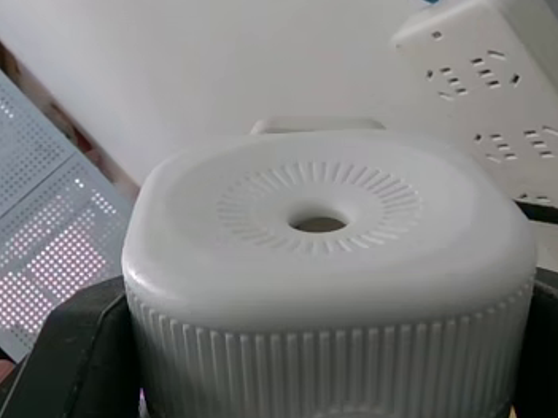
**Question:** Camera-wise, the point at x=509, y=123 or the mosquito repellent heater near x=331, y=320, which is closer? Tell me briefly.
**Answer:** Going with the mosquito repellent heater near x=331, y=320.

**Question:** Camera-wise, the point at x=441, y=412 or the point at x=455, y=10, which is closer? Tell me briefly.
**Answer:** Going with the point at x=441, y=412.

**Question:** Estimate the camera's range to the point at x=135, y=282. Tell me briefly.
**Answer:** About 7.7 centimetres.

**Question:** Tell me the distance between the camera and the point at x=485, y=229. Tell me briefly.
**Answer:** Close to 8.1 centimetres.

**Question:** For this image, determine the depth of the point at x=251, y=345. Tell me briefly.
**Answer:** 7.3 centimetres or so.

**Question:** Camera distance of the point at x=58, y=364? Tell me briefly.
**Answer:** Looks like 7.0 centimetres.

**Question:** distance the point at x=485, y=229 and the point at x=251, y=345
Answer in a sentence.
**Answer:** My estimate is 3.4 centimetres.

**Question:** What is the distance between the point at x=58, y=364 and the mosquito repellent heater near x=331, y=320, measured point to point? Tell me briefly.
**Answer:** Around 3.1 centimetres.

